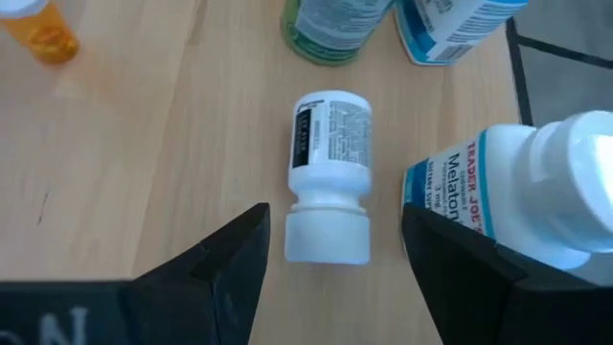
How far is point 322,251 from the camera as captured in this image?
0.356 ft

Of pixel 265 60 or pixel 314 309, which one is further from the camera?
pixel 265 60

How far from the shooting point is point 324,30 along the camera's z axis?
143mm

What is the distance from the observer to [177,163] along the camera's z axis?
274mm

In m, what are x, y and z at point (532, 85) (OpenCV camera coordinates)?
(1.028, -0.385, 1.369)

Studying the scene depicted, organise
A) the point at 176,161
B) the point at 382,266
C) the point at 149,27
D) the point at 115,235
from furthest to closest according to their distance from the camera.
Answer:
the point at 149,27 > the point at 176,161 > the point at 115,235 > the point at 382,266

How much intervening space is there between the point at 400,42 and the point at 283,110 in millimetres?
89

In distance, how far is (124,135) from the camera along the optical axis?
269 millimetres

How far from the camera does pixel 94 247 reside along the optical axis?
23.9cm

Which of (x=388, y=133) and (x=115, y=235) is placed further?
(x=115, y=235)

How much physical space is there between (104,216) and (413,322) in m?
0.238

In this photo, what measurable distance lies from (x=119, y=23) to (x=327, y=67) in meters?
0.249

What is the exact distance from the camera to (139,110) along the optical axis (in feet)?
0.914

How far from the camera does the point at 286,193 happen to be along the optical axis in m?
0.139

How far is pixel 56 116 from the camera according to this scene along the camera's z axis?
26.0cm

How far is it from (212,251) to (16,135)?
10.95 inches

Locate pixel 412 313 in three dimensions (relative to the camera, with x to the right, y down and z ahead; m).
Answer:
(0.049, 0.064, 0.138)

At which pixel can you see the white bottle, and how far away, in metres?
(328, 177), 0.112 metres
